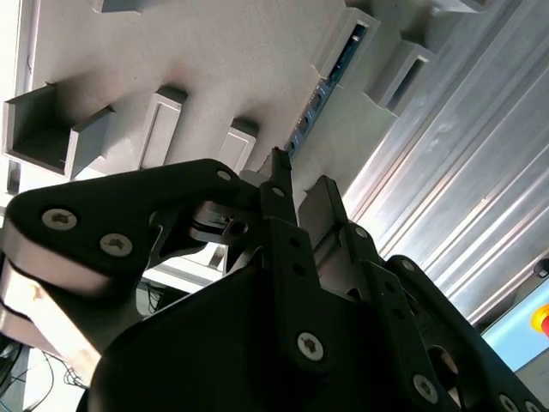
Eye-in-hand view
If I'm looking through this camera, how far away is point x=60, y=162? roughly 196 mm
If I'm looking through this camera, how far away is point x=288, y=292? roughly 75 mm
Give the depth of point x=296, y=16 relative to the camera. roughly 182 mm
Does point x=475, y=277 appear closer to the camera than point x=508, y=184 in this picture? no
Could you tell me how far apart point x=508, y=184 and point x=475, y=277 really are? roughly 89 mm
